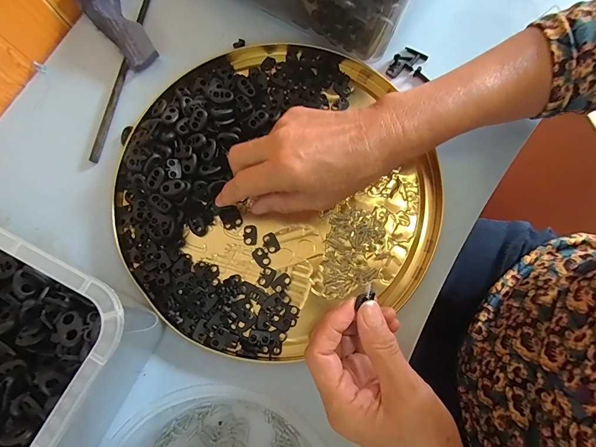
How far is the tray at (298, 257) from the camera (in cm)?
31.0
